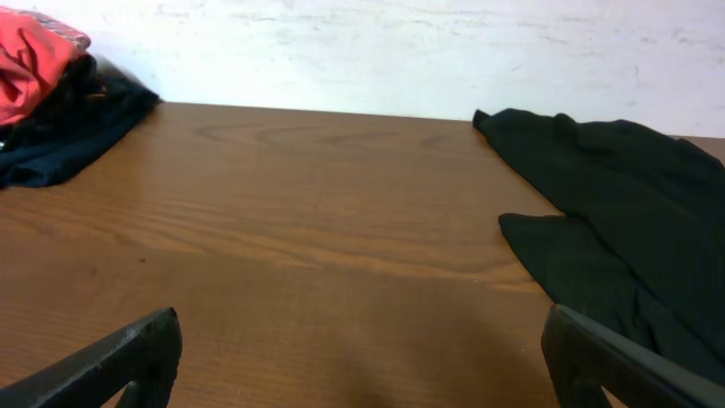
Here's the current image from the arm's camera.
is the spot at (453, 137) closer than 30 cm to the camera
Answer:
no
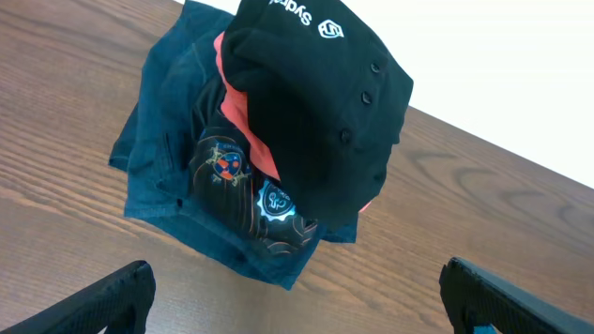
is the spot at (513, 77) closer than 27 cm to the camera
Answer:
no
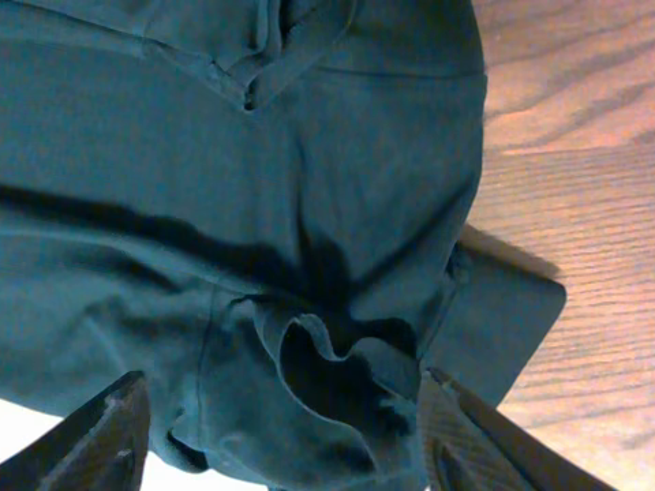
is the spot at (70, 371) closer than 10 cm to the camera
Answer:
no
